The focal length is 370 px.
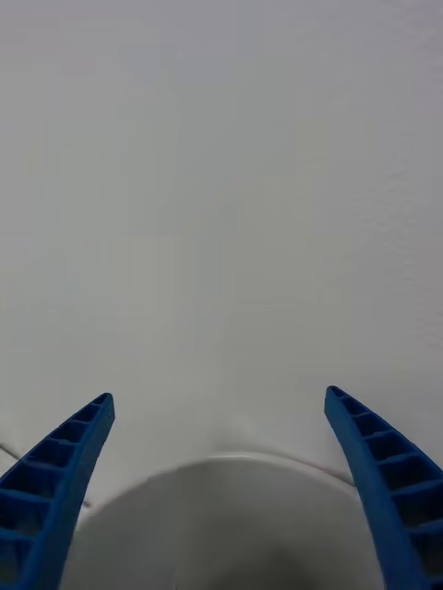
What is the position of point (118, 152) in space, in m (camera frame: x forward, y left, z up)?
(0.214, 0.059, 0.086)

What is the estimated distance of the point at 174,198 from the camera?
204mm

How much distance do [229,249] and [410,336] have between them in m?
0.10

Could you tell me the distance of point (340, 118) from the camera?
14.7 cm

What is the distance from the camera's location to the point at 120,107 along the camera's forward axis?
0.20 metres

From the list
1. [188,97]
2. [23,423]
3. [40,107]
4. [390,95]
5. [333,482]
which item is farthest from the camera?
[23,423]

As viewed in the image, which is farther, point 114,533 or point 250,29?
point 114,533

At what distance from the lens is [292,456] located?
226 mm

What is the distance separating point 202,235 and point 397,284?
10.2cm

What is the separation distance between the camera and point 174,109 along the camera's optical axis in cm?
18.5

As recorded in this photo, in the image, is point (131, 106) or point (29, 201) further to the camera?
point (29, 201)

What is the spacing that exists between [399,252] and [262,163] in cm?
7.3

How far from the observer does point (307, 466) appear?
0.21m

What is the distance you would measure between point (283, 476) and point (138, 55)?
249 mm

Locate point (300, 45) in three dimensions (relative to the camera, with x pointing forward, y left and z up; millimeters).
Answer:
(146, -34, 103)

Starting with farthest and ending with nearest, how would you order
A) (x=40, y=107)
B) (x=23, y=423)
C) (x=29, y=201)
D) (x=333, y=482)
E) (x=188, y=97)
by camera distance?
1. (x=23, y=423)
2. (x=29, y=201)
3. (x=40, y=107)
4. (x=333, y=482)
5. (x=188, y=97)

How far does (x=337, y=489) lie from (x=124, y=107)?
244 mm

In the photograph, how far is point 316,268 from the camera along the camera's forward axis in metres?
0.17

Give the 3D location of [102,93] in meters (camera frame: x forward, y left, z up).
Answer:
(0.206, 0.066, 0.117)

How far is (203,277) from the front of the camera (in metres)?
0.21

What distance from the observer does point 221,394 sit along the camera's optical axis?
238 mm

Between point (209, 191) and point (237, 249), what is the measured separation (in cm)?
3.4
